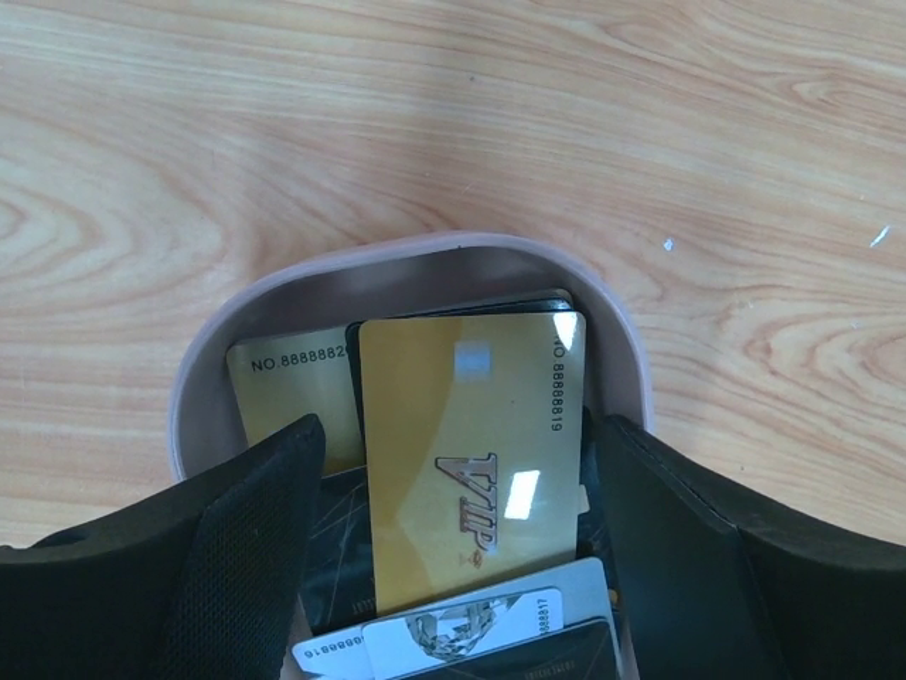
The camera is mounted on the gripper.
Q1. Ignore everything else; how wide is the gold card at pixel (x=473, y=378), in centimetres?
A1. roughly 5.1 cm

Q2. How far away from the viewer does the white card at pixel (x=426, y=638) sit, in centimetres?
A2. roughly 15.5 cm

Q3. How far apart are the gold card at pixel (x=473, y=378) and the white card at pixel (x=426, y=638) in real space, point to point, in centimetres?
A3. roughly 6.9 cm

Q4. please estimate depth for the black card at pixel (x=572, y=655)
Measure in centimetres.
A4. roughly 16.4 cm

